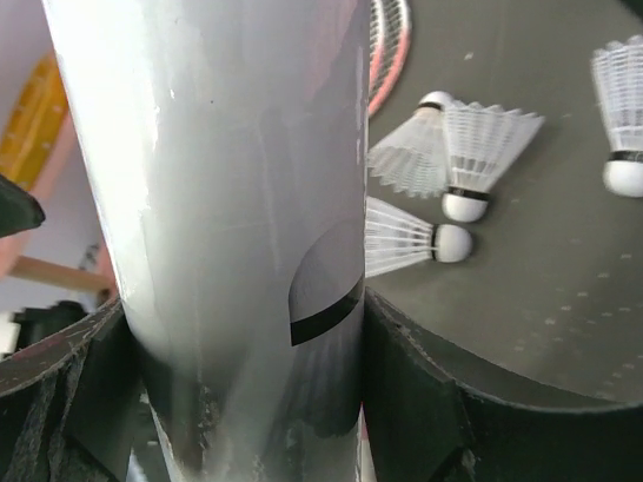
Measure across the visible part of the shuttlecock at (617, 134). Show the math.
Physical size ≈ 8.1 cm
Edges: (617, 43), (617, 193)
Size in pixels = 193 - 43 = 150 px
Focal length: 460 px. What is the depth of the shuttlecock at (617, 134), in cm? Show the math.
Depth = focal length × physical size / size in pixels = 460 × 8.1 / 150 = 24.8 cm
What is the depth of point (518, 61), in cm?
33.8
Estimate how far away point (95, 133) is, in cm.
8.1
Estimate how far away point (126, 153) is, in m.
0.079
